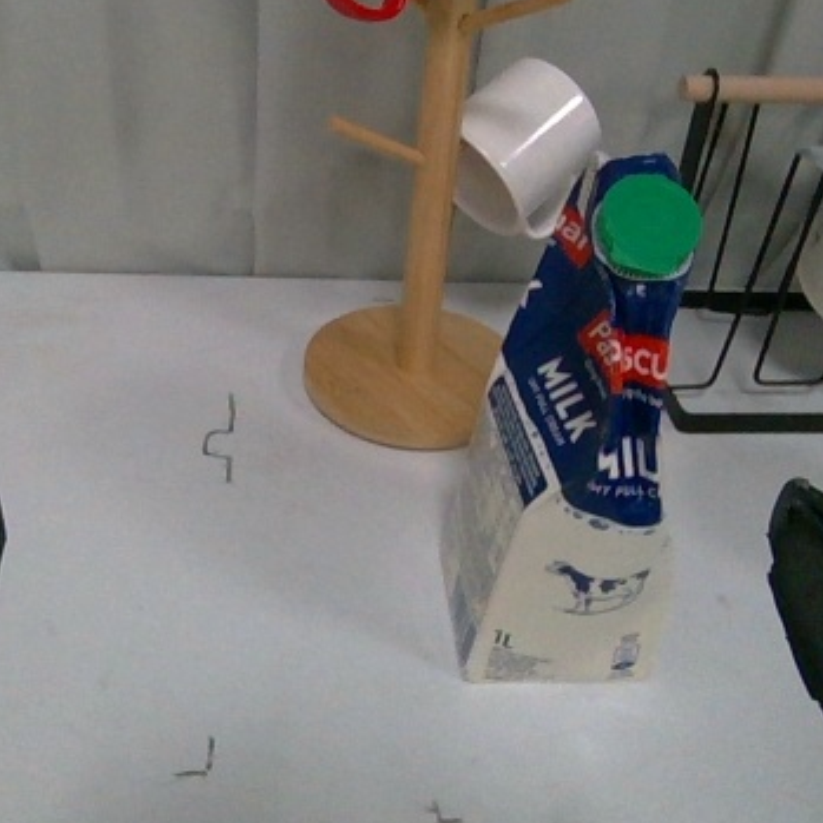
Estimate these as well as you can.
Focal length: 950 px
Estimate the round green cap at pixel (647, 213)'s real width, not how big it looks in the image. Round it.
0.03 meters
